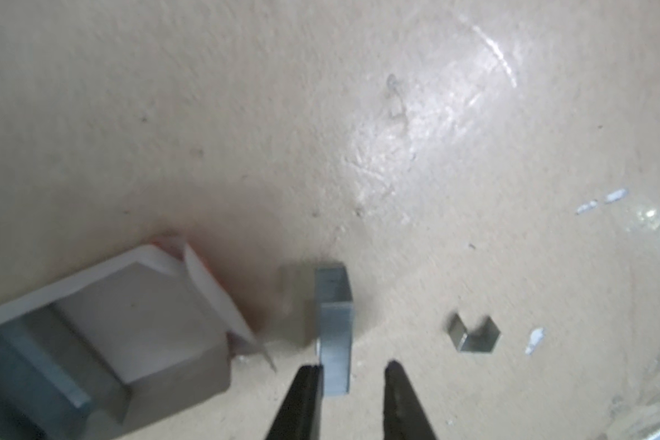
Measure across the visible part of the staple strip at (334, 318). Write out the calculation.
True size ≈ 3.3 cm
Endpoints: (330, 263), (340, 394)
Apparent size = √((340 − 330)² + (394 − 263)²) = 131 px
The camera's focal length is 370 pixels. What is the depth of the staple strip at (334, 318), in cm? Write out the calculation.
Distance from the camera = focal length × true size ÷ apparent size = 370 × 3.3 ÷ 131 = 9.3 cm
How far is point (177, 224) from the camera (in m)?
0.083
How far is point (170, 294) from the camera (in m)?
0.088
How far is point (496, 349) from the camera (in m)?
0.124
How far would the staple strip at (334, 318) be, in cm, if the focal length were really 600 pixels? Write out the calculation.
Distance from the camera = focal length × true size ÷ apparent size = 600 × 3.3 ÷ 131 = 15.1 cm
